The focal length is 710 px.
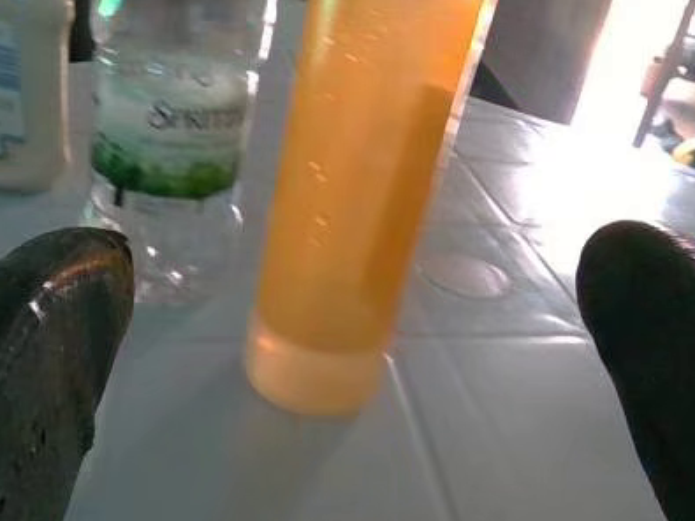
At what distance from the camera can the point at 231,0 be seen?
0.233 metres

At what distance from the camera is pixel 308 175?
216 mm

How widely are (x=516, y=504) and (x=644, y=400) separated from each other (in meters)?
0.153

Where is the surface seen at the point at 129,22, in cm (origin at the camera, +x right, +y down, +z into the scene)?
(-7.4, -8.1, 23.4)

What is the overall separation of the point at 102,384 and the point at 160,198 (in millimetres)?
180

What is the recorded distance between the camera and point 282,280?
233 millimetres

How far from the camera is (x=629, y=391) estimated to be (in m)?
0.095

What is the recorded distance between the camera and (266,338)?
0.244 meters

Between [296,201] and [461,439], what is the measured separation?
0.101 m

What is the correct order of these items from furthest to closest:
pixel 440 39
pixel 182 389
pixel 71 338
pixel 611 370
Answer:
pixel 182 389 > pixel 440 39 > pixel 611 370 > pixel 71 338

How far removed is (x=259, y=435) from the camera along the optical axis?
0.772 ft

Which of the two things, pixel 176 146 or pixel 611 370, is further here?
pixel 176 146

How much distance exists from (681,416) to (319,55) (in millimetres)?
149

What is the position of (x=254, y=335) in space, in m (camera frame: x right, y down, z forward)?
(-0.033, 0.026, 0.250)

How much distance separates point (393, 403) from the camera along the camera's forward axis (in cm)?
26.2

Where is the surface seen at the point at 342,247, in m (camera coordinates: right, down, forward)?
(-0.002, -0.004, 0.221)

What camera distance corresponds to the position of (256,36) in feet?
0.796

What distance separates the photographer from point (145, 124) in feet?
0.809

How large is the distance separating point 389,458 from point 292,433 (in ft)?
0.106

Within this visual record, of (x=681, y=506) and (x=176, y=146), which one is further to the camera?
(x=176, y=146)

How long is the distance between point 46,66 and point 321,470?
22.2 cm

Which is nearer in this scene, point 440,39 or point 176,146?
point 440,39

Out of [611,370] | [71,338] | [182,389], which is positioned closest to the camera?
[71,338]
